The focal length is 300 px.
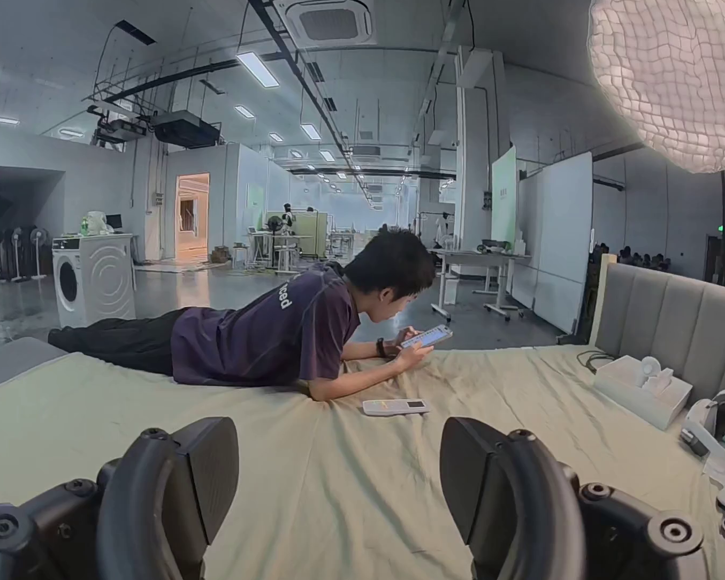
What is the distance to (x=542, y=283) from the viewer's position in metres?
3.202

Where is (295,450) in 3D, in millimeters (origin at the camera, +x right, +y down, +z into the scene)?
(-119, 295, 496)

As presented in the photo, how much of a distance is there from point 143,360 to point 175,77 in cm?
558.3

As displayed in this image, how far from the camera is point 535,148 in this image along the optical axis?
5.412 m

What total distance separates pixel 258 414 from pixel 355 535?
355 mm

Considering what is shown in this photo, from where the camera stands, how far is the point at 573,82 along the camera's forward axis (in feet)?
15.563

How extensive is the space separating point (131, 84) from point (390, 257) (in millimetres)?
7284

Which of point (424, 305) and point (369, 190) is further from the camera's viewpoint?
point (369, 190)

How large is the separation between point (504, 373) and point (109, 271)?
2.748m

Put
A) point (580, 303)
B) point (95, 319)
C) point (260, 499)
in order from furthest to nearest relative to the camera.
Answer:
1. point (580, 303)
2. point (95, 319)
3. point (260, 499)

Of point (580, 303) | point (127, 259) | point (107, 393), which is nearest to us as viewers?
point (107, 393)

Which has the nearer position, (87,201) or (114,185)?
(87,201)

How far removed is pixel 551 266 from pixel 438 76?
15.281ft

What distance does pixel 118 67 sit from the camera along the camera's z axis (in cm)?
357.5

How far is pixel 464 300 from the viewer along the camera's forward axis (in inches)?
163.05

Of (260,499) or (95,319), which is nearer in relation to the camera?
(260,499)

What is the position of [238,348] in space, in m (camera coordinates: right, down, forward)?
(-0.308, 0.147, 0.706)

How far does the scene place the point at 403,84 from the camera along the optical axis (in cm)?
582.2

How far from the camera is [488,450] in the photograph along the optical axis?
0.259 ft

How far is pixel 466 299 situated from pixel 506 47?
16.589 feet

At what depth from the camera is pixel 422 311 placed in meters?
3.537

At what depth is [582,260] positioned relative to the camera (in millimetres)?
2356

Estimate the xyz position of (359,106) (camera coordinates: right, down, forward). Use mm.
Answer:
(-25, -4395, 6419)
